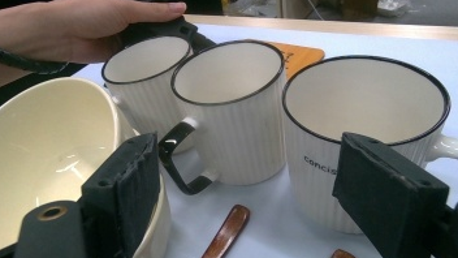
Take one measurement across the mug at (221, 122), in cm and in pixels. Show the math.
Actual size ≈ 11.9 cm
Edges: (221, 43), (221, 181)
Size in pixels = 181 − 43 = 138 px
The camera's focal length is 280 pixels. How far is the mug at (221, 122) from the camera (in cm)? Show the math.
Depth = focal length × actual size ÷ size in pixels = 280 × 11.9 ÷ 138 = 24.1 cm
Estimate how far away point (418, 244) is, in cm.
6.9
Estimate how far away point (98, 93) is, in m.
0.165
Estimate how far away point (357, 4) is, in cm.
179.3
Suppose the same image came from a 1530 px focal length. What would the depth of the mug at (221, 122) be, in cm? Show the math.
Depth = focal length × actual size ÷ size in pixels = 1530 × 11.9 ÷ 138 = 131.9 cm
